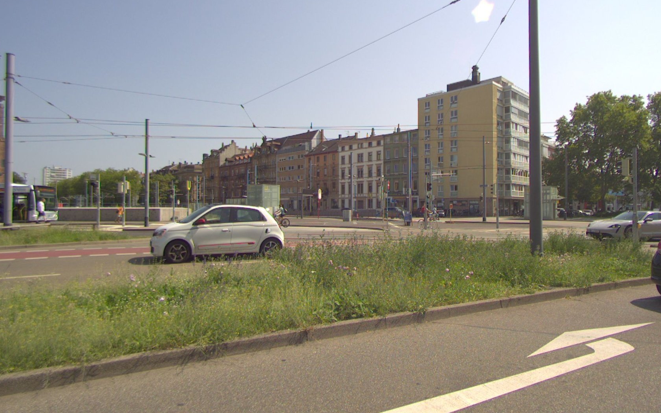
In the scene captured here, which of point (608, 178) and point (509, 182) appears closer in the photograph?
point (608, 178)

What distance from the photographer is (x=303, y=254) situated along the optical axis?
24.8 feet

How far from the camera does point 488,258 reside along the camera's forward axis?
730 centimetres

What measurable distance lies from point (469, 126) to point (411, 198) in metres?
18.2

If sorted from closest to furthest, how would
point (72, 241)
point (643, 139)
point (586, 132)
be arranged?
point (72, 241), point (643, 139), point (586, 132)

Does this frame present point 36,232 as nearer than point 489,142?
Yes

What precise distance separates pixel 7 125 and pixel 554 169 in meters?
68.6

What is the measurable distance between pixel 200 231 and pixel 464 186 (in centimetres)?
6562

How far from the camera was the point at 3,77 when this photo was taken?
15724mm

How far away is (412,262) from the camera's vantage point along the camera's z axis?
7.20 meters

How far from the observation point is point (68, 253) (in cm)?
1119

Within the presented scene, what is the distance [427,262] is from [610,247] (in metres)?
6.35

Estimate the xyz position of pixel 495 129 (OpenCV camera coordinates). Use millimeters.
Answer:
(29343, -13135, 67309)

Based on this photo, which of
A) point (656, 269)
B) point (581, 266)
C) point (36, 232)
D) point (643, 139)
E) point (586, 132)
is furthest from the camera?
point (586, 132)

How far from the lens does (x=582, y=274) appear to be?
6641 mm

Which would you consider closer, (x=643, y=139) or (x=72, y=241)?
(x=72, y=241)

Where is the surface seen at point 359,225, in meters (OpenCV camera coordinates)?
(2.14, 1.30, 27.75)

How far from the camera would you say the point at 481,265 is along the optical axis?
729 cm

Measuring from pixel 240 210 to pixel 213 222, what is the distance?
3.14 feet

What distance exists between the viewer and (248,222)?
11113mm

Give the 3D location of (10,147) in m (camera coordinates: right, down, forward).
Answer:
(-12.66, -2.24, 15.90)

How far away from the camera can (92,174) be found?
2571 cm

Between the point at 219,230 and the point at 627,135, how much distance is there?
213 feet
